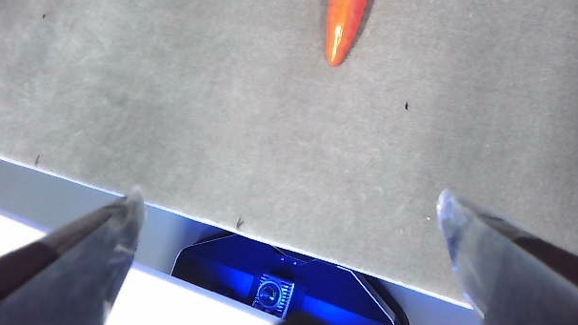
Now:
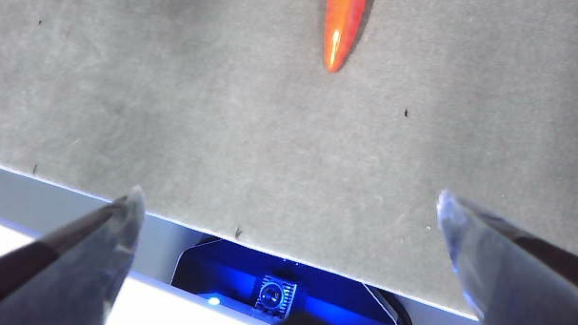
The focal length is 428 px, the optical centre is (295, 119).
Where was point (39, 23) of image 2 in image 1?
[43, 16]
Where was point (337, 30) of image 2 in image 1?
[339, 25]
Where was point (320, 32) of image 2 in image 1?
[322, 27]
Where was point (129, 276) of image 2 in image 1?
[131, 266]
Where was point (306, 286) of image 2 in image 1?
[303, 285]
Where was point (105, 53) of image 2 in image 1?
[108, 47]
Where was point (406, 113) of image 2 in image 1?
[406, 106]
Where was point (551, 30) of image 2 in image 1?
[550, 25]
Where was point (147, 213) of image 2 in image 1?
[148, 205]
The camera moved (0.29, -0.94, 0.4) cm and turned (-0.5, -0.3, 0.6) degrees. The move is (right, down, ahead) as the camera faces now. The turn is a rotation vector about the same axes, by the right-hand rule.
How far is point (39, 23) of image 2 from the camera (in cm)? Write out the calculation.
Same point in image 1: (43, 16)
Lens distortion: small
Without the rotation = (43, 16) rotated by (0.5, 0.3, -0.6) degrees = (44, 15)
Disparity in y = 15 - 23 = -8 px, too small to triangulate
Depth ≈ 45.2 cm
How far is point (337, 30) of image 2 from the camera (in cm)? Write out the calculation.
Same point in image 1: (339, 25)
Lens distortion: small
Without the rotation = (339, 25) rotated by (0.5, 0.3, -0.6) degrees = (340, 21)
Disparity in y = 21 - 30 = -9 px, too small to triangulate
Depth ≈ 33.6 cm
